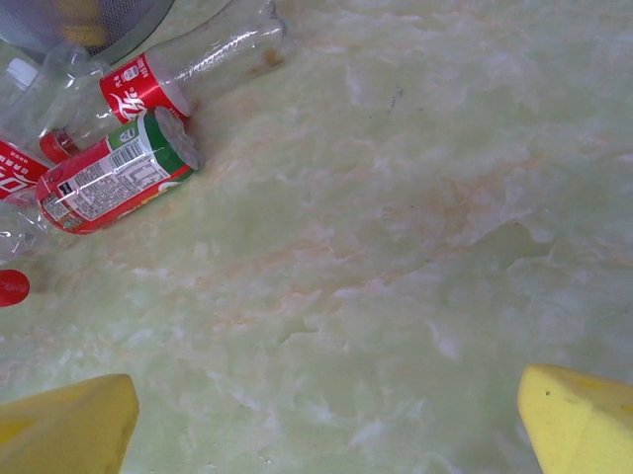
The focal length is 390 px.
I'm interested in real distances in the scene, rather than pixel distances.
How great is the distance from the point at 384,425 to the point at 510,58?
10.98 inches

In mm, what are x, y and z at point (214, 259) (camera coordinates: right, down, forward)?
(-84, 17, 306)

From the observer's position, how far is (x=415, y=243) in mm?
265

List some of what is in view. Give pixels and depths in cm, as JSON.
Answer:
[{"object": "loose red cap", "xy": [12, 286], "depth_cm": 31.3}, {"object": "red-labelled bottle", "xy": [149, 83], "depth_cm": 31.1}]

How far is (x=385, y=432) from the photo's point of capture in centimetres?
23.3

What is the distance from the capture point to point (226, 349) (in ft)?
0.914

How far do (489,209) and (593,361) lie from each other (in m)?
0.107

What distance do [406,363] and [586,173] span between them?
0.170 meters

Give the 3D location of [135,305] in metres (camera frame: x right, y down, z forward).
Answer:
(-0.150, 0.056, 0.313)

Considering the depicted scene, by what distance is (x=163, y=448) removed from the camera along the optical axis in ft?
0.879

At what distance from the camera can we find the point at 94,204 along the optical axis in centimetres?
30.2

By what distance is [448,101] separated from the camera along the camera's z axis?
29.4cm

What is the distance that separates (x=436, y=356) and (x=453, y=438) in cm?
4.6

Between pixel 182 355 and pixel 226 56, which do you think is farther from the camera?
pixel 226 56

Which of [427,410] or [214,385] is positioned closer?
[427,410]

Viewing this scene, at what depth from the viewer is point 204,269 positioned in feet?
1.002

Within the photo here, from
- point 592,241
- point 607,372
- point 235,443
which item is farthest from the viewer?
point 235,443

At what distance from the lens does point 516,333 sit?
231 millimetres
